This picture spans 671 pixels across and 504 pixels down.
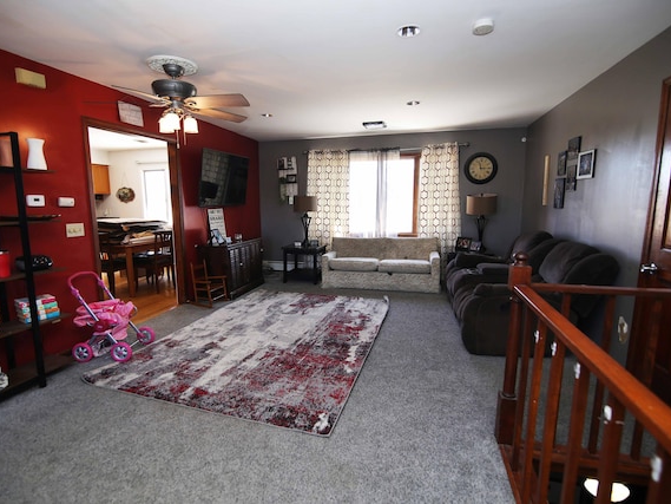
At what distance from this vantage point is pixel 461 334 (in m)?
3.34

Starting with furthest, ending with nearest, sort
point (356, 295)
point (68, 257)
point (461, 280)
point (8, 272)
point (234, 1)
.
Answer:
1. point (356, 295)
2. point (461, 280)
3. point (68, 257)
4. point (8, 272)
5. point (234, 1)

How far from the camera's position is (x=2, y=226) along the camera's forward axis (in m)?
2.39

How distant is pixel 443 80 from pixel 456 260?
8.06 ft

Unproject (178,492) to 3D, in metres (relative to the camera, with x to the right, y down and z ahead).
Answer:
(-0.77, 1.18, 1.68)

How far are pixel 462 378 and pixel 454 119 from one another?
3.77 m

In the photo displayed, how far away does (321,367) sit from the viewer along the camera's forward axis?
291 cm

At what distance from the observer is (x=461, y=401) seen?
2452 mm

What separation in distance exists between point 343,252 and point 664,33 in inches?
173

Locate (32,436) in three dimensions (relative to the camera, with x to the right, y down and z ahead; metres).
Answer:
(-1.84, 1.12, 2.06)

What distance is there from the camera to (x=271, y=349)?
3.24m

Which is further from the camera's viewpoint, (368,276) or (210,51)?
(368,276)

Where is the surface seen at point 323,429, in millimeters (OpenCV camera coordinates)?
(-74, 1090, 2137)

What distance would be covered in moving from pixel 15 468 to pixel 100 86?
3211mm

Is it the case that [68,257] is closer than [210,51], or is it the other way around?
[210,51]

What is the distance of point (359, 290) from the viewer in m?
5.42

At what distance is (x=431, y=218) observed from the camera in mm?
5953

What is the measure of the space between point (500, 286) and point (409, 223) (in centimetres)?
315

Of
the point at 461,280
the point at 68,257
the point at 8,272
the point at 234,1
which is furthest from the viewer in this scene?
the point at 461,280

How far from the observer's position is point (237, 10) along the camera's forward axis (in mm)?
2093

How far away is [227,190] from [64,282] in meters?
2.67

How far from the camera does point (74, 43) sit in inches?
96.6
